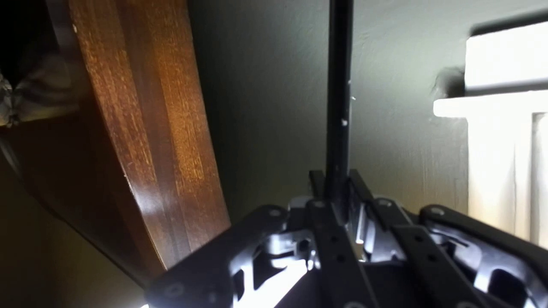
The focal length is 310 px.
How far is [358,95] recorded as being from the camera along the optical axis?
1.488 feet

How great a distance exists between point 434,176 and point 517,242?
0.319m

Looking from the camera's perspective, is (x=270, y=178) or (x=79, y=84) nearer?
(x=79, y=84)

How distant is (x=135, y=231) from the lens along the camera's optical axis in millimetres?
336

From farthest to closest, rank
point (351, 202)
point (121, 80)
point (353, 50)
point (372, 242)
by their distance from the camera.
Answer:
1. point (353, 50)
2. point (121, 80)
3. point (351, 202)
4. point (372, 242)

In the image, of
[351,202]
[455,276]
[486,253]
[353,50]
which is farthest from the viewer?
[353,50]

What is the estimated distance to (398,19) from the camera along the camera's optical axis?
0.390 m

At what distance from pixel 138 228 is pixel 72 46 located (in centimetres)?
18.2

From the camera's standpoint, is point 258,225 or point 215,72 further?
point 215,72

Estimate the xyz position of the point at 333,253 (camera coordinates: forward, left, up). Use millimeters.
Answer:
(91, -17, -28)

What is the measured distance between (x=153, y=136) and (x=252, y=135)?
33.2 cm

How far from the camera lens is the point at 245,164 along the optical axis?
0.669 metres

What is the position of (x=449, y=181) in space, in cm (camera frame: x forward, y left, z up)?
(38.6, -21.2, -3.2)

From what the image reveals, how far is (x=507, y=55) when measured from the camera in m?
0.311

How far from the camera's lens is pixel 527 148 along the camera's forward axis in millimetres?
325

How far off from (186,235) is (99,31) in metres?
0.214

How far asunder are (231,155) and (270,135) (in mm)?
141

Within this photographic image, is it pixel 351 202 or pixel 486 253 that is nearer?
pixel 486 253

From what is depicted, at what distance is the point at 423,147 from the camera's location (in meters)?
0.400

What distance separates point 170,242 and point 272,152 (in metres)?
0.311

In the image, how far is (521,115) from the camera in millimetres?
312

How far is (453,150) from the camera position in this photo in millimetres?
375

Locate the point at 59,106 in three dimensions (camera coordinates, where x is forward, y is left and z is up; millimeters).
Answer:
(666, 460, 103)
